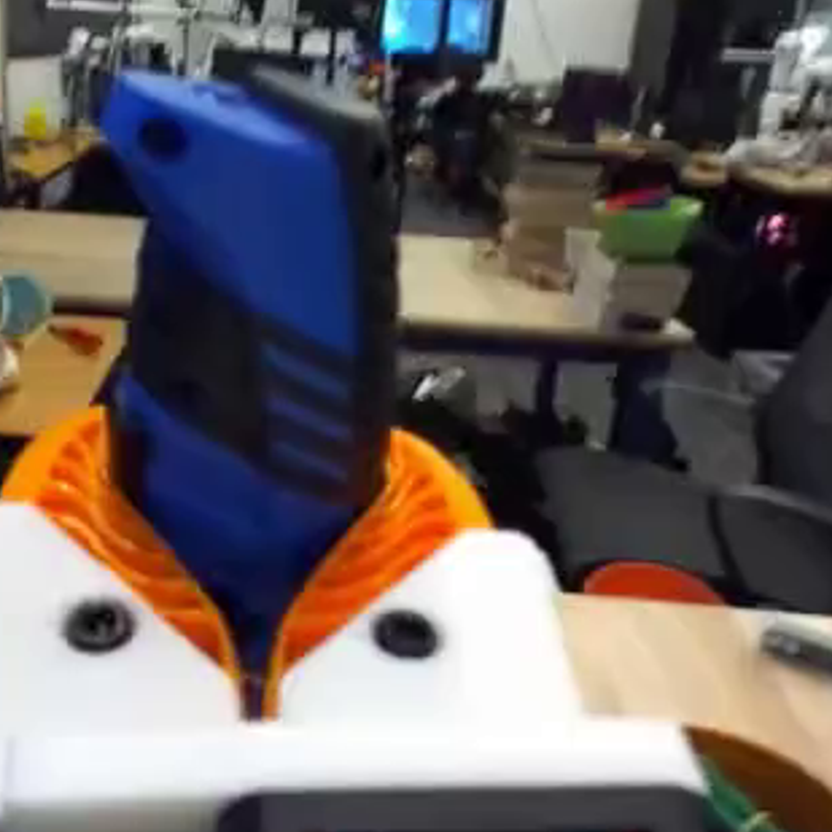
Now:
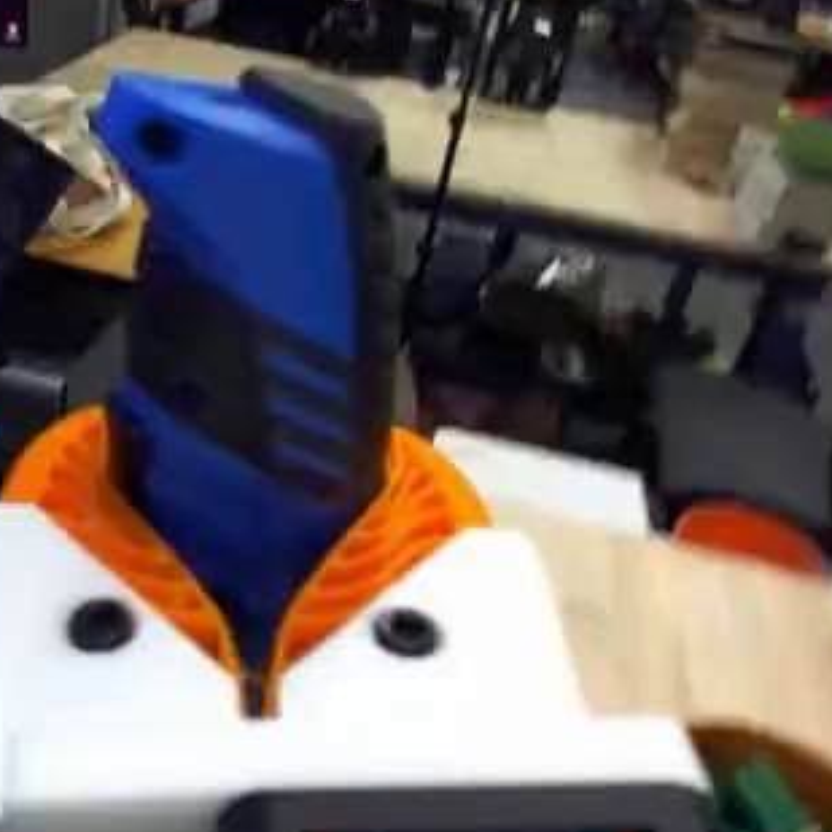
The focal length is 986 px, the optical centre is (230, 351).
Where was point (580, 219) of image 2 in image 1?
[445, 325]
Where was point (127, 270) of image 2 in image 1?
[23, 428]
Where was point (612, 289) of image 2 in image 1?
[483, 394]
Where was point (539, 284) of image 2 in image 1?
[417, 396]
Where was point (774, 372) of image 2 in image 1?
[643, 446]
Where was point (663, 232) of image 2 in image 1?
[519, 328]
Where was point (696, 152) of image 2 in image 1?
[531, 257]
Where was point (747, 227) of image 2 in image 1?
[590, 315]
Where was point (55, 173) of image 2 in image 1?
out of view
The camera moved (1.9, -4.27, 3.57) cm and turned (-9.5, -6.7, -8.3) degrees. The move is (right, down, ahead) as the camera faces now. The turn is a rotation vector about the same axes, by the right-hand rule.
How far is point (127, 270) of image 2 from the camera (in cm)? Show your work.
Same point in image 1: (23, 428)
Lens distortion: small
Without the rotation = (23, 428) rotated by (9.5, 6.7, 8.3) degrees = (143, 243)
Shift in y = 243 − 270 = -27 px
Pixels from centre = 243 − 351 = -108 px
Depth = (focal length × move down − pixels from centre × move ahead) ÷ shift = (986 × (-4.27) − (-108) × 3.57) ÷ (-27) = (-4210.22 − (-385.56)) ÷ (-27) = -3824.66 ÷ (-27) = 141.7 cm
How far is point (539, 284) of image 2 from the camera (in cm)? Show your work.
Same point in image 1: (417, 396)
Lens distortion: small
Without the rotation = (417, 396) rotated by (9.5, 6.7, 8.3) degrees = (544, 267)
Shift in y = 267 − 284 = -17 px
Pixels from centre = 267 − 351 = -84 px
Depth = (focal length × move down − pixels from centre × move ahead) ÷ shift = (986 × (-4.27) − (-84) × 3.57) ÷ (-17) = (-4210.22 − (-299.88)) ÷ (-17) = -3910.34 ÷ (-17) = 230.0 cm
